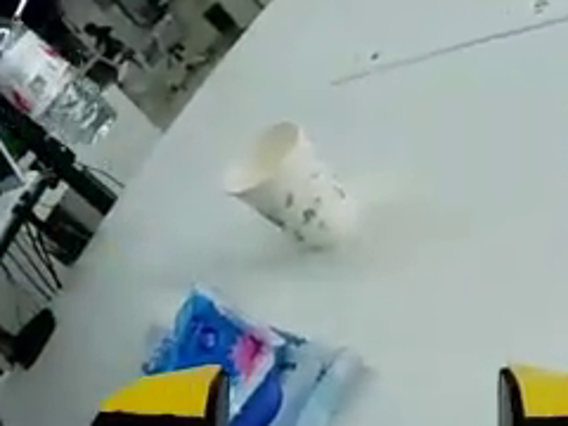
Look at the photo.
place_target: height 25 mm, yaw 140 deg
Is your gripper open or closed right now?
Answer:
Open
Please tell me the depth of the blue packet near x=247, y=391 as seen from the camera. Report lengths in inches.
Answer:
11.2 in
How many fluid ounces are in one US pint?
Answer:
16 fluid ounces
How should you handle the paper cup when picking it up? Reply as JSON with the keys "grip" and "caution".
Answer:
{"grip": "light pinch on the sides", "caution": "squeezing too hard could crush the thin wall"}
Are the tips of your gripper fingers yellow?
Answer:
Yes
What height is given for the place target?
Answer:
25 mm
